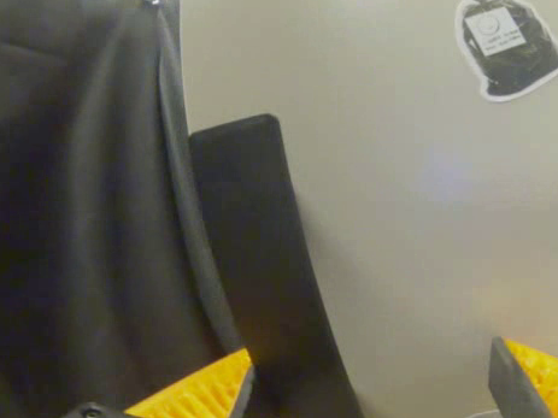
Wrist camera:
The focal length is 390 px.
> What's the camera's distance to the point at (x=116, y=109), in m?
Approximately 0.751 m
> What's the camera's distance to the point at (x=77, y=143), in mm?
Approximately 670 mm
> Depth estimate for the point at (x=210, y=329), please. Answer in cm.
Approximately 86.0 cm
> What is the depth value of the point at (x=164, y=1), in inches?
Approximately 32.3 in
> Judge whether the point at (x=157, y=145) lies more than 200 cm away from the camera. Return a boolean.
False
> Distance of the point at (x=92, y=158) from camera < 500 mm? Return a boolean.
False
